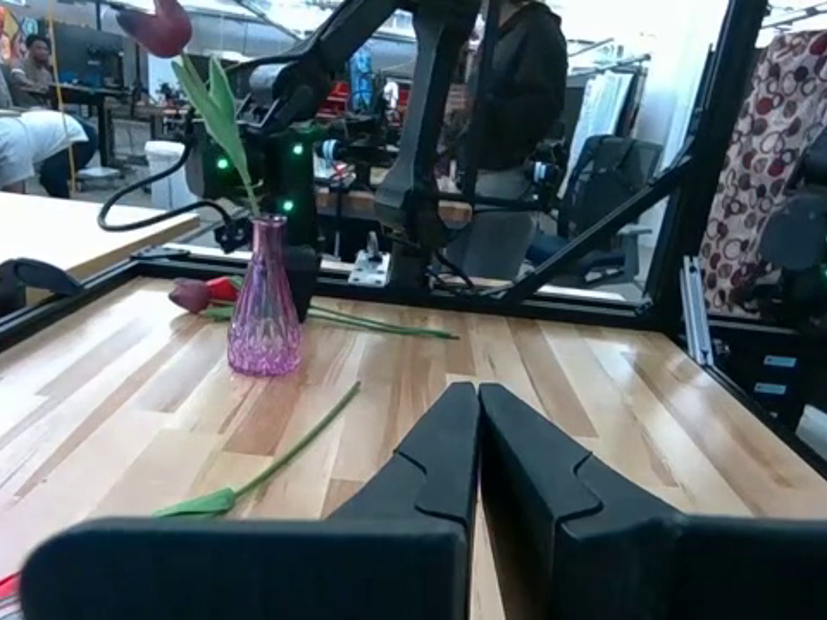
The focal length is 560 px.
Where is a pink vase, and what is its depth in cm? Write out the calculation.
Pixel: (264, 333)
Opposite edges: (264, 216), (264, 374)
Apparent span = 374 - 216 = 158 px
True span ≈ 14.8 cm
Depth = focal length · true span / apparent span = 560 · 14.8 / 158 = 52.5 cm
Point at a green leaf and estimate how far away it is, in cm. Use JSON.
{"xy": [214, 505], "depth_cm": 35.3}
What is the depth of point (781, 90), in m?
3.08
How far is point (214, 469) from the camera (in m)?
0.39
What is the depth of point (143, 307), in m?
0.65
